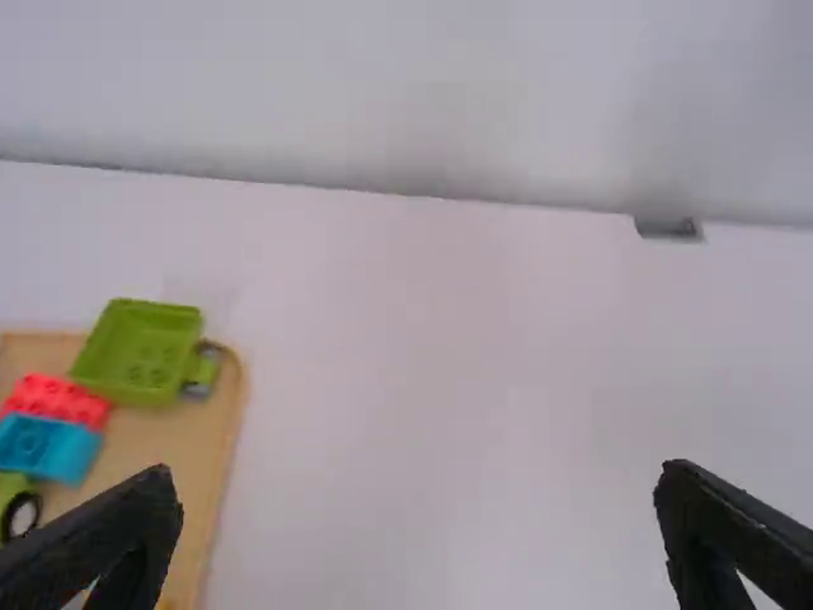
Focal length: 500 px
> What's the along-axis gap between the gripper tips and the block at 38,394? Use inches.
7.6 inches
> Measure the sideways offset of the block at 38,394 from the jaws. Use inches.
9.8 inches left
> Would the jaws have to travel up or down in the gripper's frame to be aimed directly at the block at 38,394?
down
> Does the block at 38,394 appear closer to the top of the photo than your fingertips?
yes
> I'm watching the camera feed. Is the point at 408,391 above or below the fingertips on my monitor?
above
